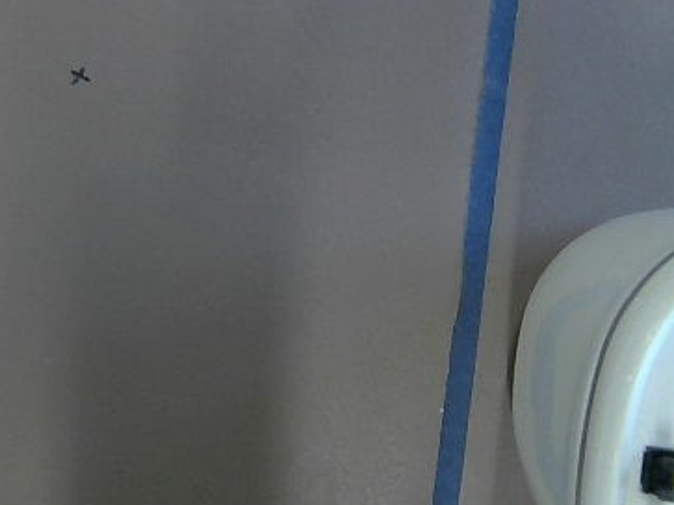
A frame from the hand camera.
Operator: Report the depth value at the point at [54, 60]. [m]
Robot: 0.343 meters
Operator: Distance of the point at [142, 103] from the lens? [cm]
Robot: 34.4 centimeters
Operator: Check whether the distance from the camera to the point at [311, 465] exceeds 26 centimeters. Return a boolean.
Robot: true
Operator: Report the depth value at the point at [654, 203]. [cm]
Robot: 34.5 centimeters
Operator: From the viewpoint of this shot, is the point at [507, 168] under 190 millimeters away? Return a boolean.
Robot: false
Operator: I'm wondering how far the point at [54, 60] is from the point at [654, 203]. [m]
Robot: 0.247 meters
